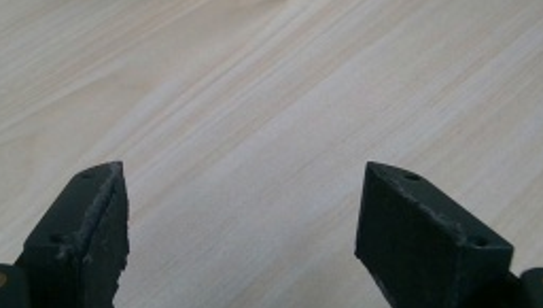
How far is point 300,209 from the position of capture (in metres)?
0.17

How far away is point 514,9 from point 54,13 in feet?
0.72

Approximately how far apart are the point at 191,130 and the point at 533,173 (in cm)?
12.6

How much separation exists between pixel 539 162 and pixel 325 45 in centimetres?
9.4

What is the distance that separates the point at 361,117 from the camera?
19.1 centimetres

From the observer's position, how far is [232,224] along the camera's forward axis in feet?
0.54

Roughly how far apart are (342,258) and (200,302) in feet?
0.16

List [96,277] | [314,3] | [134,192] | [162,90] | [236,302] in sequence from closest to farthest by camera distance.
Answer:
[96,277]
[236,302]
[134,192]
[162,90]
[314,3]

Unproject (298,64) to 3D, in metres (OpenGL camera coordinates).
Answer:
(0.011, 0.039, -0.206)

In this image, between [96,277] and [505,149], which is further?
[505,149]

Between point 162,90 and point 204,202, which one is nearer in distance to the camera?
point 204,202

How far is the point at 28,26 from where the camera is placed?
223 mm

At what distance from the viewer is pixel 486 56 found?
0.21m

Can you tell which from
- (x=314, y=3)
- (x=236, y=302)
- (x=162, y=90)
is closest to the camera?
(x=236, y=302)

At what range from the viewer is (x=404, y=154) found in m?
0.18

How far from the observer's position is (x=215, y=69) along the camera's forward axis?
0.20 m

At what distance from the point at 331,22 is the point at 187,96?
76mm

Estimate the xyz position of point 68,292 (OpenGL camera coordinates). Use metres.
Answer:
(-0.031, -0.021, -0.066)

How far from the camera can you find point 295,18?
0.728ft

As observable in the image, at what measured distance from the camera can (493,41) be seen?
21.2cm

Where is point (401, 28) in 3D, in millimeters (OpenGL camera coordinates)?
(57, 56, -217)

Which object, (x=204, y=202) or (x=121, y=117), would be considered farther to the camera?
(x=121, y=117)

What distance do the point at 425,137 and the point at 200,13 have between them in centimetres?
11.8
